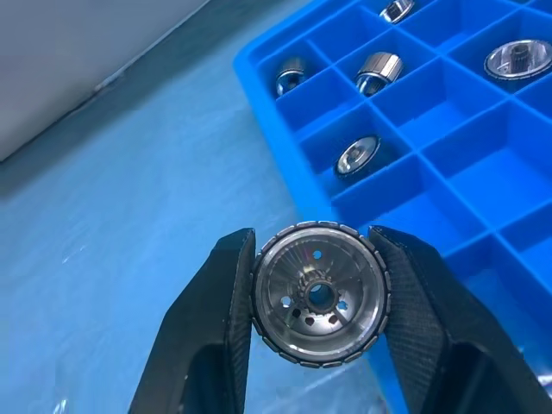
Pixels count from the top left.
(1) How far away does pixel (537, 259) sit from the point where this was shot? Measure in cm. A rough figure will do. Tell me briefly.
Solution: 14 centimeters, roughly.
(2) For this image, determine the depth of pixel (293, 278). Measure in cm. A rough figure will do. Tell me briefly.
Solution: 9 centimeters, roughly.
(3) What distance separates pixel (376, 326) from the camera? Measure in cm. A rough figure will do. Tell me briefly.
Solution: Looks like 8 centimeters.
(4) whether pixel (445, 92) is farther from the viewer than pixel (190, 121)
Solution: Nope.
